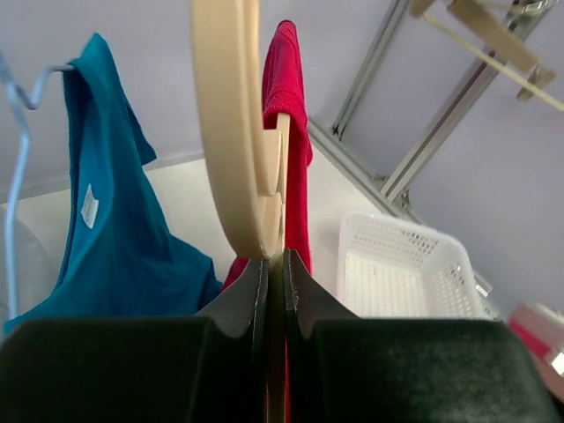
(1) I'd like the distance from the camera to the point at x=300, y=196. (Unit: cm) Leave out the unit.
Solution: 17.1
(2) For this image, determine the depth of the point at x=404, y=297. (Unit: cm) Leave out the unit.
Solution: 69.1
(3) How far away does the point at x=416, y=291 sit from the point where this was shot? (Unit: cm) Leave out the unit.
Solution: 70.9
(4) distance from camera to the point at x=94, y=28? (Unit: cm) Leave out the unit.
Solution: 49.0
(5) how far between the point at x=300, y=196 and the point at x=459, y=136
(Unit: cm) Leave out the unit.
Solution: 68.2
(6) depth of the point at x=459, y=136
(Unit: cm) Leave out the unit.
Solution: 72.4
